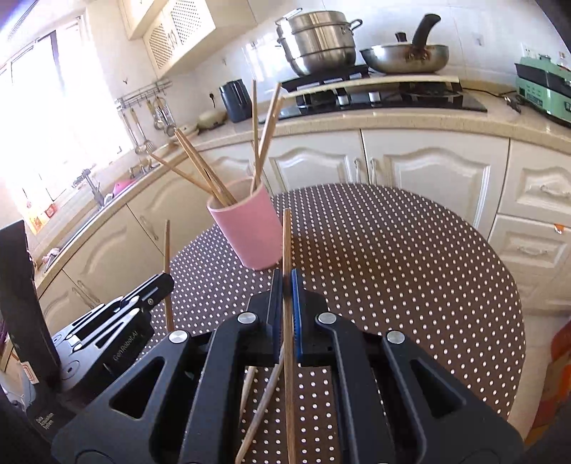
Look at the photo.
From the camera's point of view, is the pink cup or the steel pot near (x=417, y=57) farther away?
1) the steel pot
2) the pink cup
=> 1
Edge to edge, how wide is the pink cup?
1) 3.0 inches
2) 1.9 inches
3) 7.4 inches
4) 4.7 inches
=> 1
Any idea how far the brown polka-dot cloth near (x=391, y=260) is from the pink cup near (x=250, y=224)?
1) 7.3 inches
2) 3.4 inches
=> 1
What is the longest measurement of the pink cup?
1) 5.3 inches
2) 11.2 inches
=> 1
